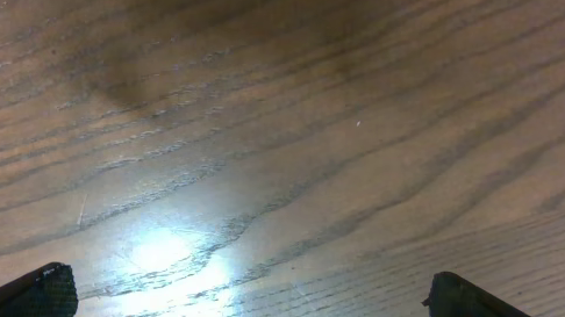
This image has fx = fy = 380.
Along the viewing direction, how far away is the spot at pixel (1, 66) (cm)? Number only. 13.0
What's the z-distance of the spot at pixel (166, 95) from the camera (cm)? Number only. 14.0
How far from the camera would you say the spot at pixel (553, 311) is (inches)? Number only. 7.3
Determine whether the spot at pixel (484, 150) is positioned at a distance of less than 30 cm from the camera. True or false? true
